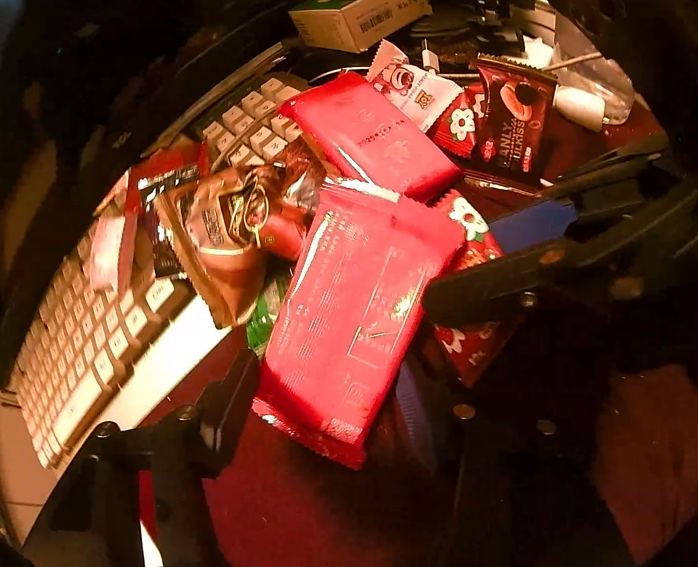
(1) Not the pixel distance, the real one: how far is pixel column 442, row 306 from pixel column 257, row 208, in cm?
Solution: 8.5
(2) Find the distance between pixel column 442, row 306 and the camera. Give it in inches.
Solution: 3.6
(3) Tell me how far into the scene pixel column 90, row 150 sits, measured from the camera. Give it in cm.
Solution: 14.4
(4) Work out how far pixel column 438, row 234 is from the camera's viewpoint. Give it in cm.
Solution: 11.0
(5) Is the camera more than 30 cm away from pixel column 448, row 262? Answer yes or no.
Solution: no
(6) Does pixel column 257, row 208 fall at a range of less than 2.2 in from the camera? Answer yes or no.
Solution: no
